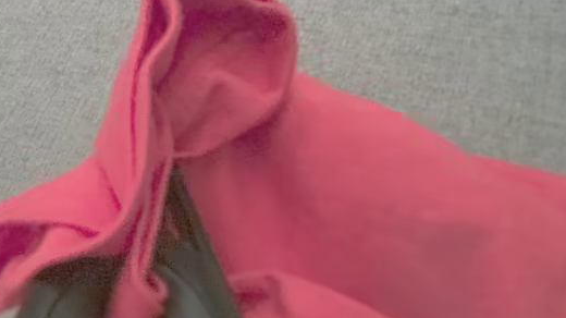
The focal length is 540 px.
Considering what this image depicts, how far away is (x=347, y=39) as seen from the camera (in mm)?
201

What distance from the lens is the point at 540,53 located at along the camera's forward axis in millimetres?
191

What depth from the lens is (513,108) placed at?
183 mm

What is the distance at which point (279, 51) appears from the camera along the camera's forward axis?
11.3 centimetres

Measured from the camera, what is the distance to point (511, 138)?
179 mm

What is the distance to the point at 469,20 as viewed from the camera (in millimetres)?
199

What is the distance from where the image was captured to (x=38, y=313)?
67 millimetres

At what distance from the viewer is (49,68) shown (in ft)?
0.701
